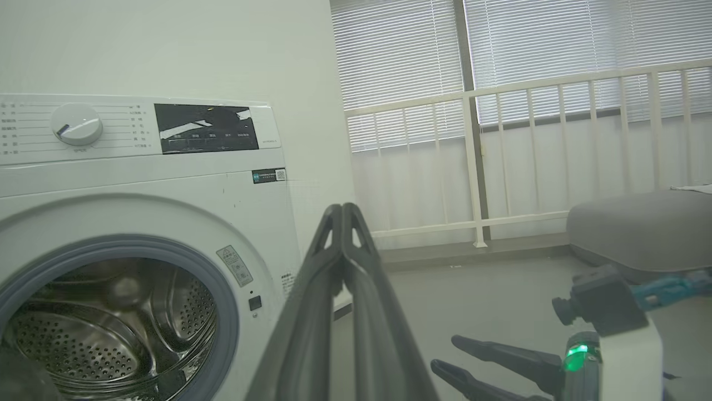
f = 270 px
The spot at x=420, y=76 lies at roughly 1.78 m from the camera.
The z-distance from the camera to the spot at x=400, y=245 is 1.96 m.
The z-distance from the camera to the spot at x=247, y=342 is 0.49 m.
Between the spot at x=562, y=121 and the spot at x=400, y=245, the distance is 1.31 m.
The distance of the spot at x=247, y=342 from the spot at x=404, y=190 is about 1.55 m.
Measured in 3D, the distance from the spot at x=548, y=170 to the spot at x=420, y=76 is 1.03 m.
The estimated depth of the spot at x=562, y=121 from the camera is 1.66 m.
